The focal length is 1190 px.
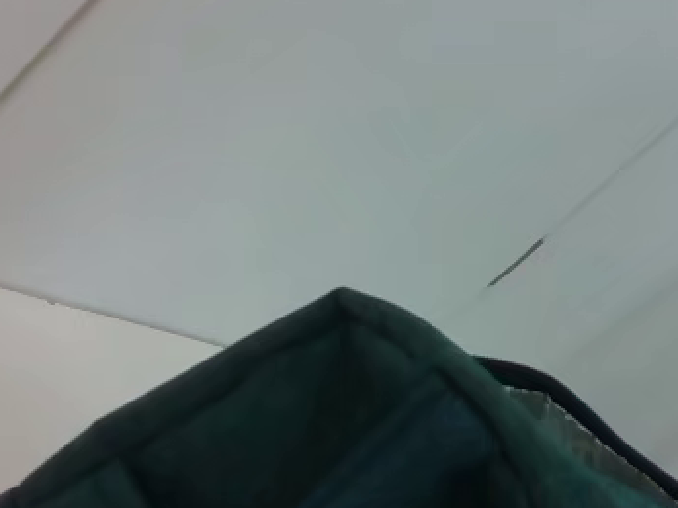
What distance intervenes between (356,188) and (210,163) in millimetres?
92

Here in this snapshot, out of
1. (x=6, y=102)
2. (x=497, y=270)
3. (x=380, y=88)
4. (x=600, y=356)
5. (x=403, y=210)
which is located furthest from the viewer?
(x=600, y=356)

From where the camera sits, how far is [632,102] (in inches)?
24.92

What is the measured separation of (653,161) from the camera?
0.701 meters

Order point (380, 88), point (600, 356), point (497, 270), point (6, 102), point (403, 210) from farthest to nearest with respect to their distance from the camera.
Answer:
1. point (600, 356)
2. point (497, 270)
3. point (403, 210)
4. point (380, 88)
5. point (6, 102)

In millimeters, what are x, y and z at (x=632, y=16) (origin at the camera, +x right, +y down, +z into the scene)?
(139, -113, 569)

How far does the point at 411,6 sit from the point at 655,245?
37.8 cm

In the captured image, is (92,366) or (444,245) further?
(444,245)

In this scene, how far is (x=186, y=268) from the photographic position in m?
0.561

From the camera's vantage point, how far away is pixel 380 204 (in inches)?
23.38

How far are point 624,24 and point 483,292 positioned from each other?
0.704 ft

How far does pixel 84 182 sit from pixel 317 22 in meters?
0.111

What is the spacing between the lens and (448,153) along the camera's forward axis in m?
0.586

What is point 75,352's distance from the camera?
1.745ft

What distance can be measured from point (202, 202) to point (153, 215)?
0.072 feet

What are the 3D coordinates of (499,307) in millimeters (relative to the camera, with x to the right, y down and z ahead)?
(103, 35, 762)

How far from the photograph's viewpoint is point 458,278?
2.302 ft

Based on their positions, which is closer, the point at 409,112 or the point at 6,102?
the point at 6,102

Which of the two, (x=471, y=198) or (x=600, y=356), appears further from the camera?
(x=600, y=356)

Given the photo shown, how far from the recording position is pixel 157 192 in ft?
1.659

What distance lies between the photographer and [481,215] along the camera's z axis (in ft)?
2.140

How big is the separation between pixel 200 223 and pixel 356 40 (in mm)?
113

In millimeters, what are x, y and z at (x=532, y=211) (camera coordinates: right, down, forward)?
(110, -24, 677)
